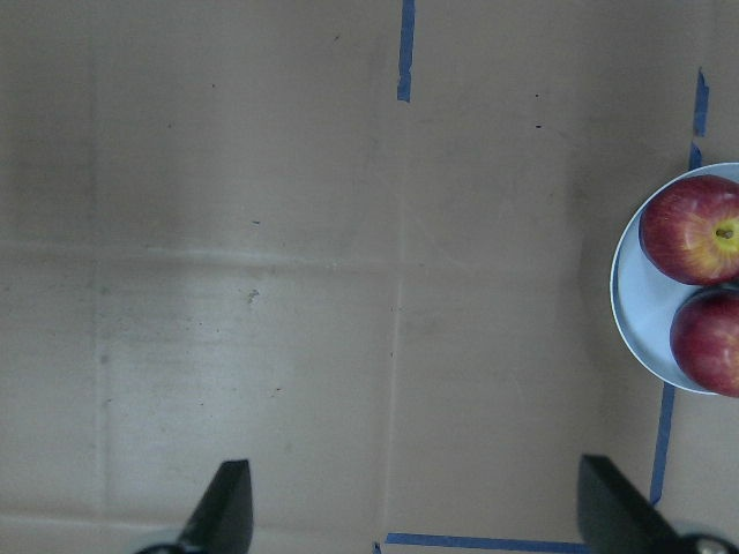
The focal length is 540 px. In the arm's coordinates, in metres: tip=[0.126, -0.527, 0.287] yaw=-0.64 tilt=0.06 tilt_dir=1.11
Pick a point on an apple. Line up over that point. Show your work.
Apple: at (688, 224)
Going straight down, the gripper lands at: (393, 331)
Gap right in the image: about 0.200 m
Gap up in the image: about 0.081 m
Image right, in the arm's axes = (cos(yaw), sin(yaw)) = (cos(-0.64), sin(-0.64)) = (0.802, -0.597)
Image up, in the arm's axes = (-sin(yaw), cos(yaw)) = (0.597, 0.802)
Move = gap right * image right + gap up * image up = 0.200 * (0.802, -0.597) + 0.081 * (0.597, 0.802) = (0.209, -0.054) m
Goal = tip + move = (0.126, -0.527) + (0.209, -0.054) = (0.335, -0.581) m
Distance to move = sqrt(0.209^2 + (-0.054)^2) = 0.216 m
Lined up before moving (within 0.02 m)? 0.216 >= 0.02, so no
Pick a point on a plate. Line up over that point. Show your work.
Plate: at (648, 299)
Going straight down, the gripper lands at: (393, 331)
Gap right in the image: about 0.205 m
Gap up in the image: about 0.024 m
Image right, in the arm's axes = (cos(yaw), sin(yaw)) = (cos(-0.64), sin(-0.64)) = (0.802, -0.597)
Image up, in the arm's axes = (-sin(yaw), cos(yaw)) = (0.597, 0.802)
Move = gap right * image right + gap up * image up = 0.205 * (0.802, -0.597) + 0.024 * (0.597, 0.802) = (0.179, -0.103) m
Goal = tip + move = (0.126, -0.527) + (0.179, -0.103) = (0.305, -0.630) m
Distance to move = sqrt(0.179^2 + (-0.103)^2) = 0.207 m
Lined up before moving (within 0.02 m)? 0.207 >= 0.02, so no
